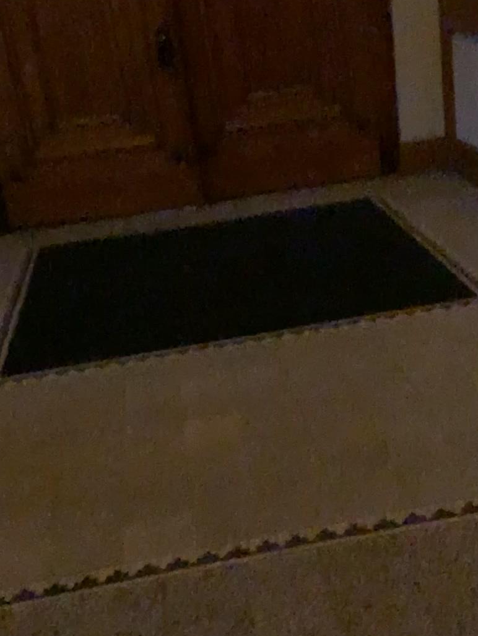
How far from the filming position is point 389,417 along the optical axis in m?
3.16

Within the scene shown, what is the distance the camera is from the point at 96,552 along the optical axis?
2676 millimetres

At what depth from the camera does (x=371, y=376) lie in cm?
348

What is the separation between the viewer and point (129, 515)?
112 inches

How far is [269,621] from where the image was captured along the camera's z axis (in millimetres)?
2286

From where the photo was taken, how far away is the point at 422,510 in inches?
104

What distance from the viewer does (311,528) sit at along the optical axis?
104 inches

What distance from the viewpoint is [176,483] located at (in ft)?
9.76
